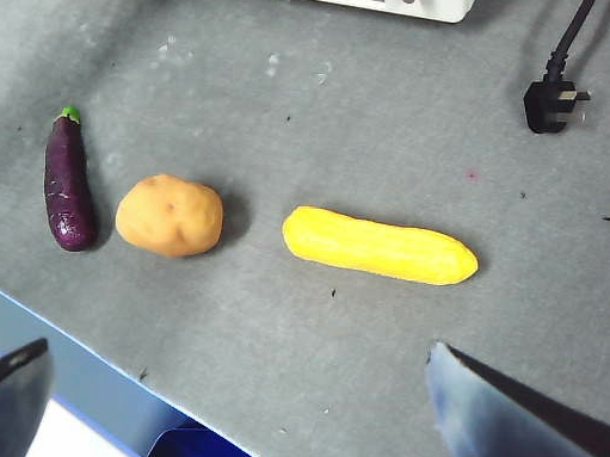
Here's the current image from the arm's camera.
Would you need to add to the tan-orange potato's x-coordinate to reach the centre's x?
=> Yes
If this photo were flipped vertically, would the tan-orange potato appear on the right or left side of the gripper?
=> Left
